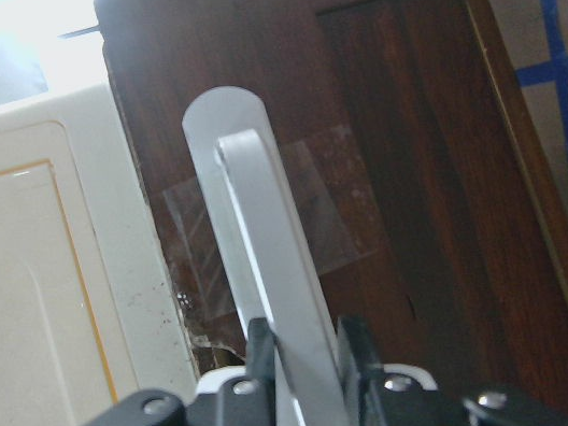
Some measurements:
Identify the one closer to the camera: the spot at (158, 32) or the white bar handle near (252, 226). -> white bar handle near (252, 226)
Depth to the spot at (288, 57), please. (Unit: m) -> 0.199
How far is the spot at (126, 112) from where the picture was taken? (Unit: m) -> 0.190
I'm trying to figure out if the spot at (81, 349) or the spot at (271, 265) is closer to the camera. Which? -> spot at (271, 265)
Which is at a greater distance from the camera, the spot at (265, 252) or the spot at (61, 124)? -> spot at (61, 124)
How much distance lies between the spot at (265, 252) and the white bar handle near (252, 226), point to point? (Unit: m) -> 0.009
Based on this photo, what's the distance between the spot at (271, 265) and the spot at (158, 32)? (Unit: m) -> 0.106
